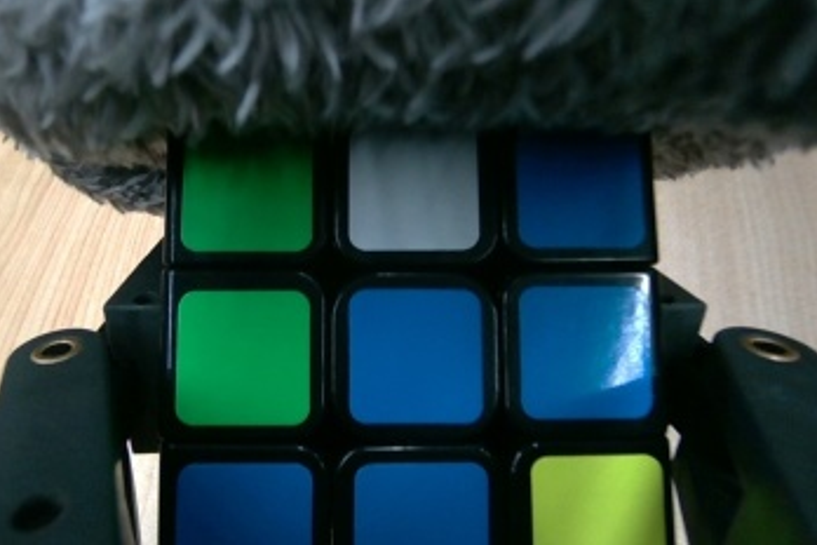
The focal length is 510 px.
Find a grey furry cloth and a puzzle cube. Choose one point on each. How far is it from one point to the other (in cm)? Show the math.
Grey furry cloth: at (374, 52), depth ≈ 5.6 cm
Puzzle cube: at (414, 358), depth ≈ 6.7 cm
Offset across the image ≈ 3.6 cm
Depth offset = 6.7 − 5.6 = 1.1 cm
Straight-line distance = √(offset across the image² + depth offset²) = √(3.6² + 1.1²) = 3.8 cm
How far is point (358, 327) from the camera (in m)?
0.068
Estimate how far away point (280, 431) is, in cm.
6.7
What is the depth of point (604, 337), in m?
0.066
